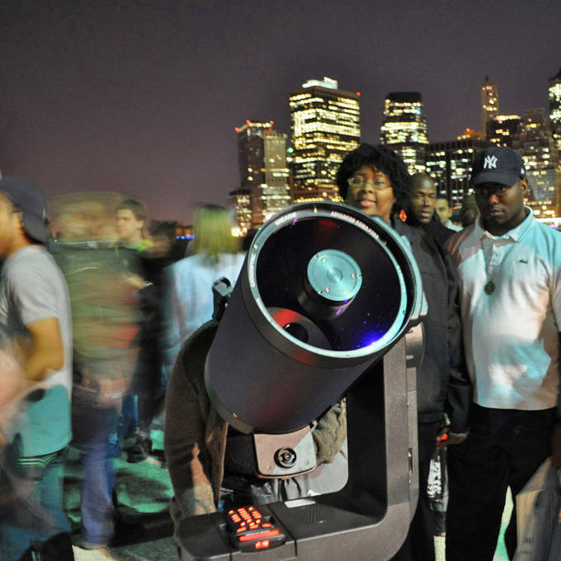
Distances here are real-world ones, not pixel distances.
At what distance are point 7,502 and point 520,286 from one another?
1965mm

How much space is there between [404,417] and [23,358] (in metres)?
1.39

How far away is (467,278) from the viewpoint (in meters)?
2.25

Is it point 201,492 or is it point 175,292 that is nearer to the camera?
point 201,492

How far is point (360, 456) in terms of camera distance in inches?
44.3

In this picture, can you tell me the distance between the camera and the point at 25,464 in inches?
78.5

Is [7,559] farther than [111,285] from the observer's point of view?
No

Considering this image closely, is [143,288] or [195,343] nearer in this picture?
[195,343]

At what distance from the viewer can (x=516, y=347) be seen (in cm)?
214

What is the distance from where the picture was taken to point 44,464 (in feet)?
6.71

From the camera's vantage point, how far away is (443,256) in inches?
85.6

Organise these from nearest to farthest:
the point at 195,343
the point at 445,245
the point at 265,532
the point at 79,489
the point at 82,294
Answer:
the point at 265,532 < the point at 195,343 < the point at 445,245 < the point at 82,294 < the point at 79,489

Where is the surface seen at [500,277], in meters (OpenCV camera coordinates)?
(0.84, -0.01, 2.16)

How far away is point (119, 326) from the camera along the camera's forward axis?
313 centimetres

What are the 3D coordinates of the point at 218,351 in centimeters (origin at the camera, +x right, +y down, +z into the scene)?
(-11, 13, 101)

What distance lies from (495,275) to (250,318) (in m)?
1.59

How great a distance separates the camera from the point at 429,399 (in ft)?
6.70

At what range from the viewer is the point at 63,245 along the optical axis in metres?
3.20

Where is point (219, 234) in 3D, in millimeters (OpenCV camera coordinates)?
(-405, -302, 3744)

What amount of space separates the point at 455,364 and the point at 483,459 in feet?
1.35

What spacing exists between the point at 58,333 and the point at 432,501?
212 cm

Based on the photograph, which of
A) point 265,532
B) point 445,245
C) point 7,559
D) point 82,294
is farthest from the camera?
point 82,294

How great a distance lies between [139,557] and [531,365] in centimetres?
220
